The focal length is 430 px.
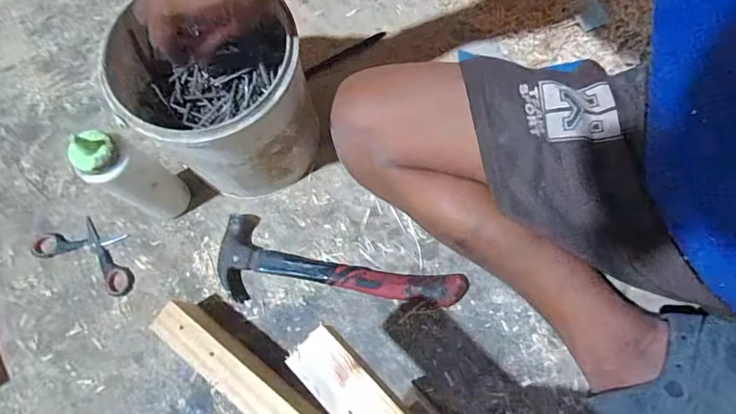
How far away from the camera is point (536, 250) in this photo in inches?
17.31

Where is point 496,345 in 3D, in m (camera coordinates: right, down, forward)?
(0.144, 0.156, 0.486)

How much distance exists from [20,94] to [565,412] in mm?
799

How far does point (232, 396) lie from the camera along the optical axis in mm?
429

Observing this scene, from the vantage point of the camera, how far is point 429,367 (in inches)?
19.04

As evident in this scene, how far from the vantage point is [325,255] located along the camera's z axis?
52.5cm

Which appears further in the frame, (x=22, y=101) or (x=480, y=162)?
(x=22, y=101)

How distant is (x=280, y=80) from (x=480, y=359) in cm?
36.2

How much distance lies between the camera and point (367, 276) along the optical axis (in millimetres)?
500

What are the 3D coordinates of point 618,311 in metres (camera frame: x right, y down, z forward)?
(0.249, 0.104, 0.430)

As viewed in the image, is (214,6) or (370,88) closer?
(214,6)

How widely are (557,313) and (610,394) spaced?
85 millimetres

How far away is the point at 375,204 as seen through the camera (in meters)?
0.541

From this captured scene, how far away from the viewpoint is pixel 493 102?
16.93 inches

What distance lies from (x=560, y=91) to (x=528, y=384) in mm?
309

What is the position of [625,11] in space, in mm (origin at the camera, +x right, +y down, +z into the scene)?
(366, -278, 614)

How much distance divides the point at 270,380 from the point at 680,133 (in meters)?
0.417

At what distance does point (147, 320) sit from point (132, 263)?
0.241 ft

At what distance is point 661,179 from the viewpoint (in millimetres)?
348

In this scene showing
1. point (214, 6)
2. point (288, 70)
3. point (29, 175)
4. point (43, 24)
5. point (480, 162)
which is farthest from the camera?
point (43, 24)

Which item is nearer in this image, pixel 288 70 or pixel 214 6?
pixel 214 6

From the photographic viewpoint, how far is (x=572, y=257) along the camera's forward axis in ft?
1.435

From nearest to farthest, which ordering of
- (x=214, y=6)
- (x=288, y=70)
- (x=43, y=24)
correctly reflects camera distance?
(x=214, y=6) → (x=288, y=70) → (x=43, y=24)
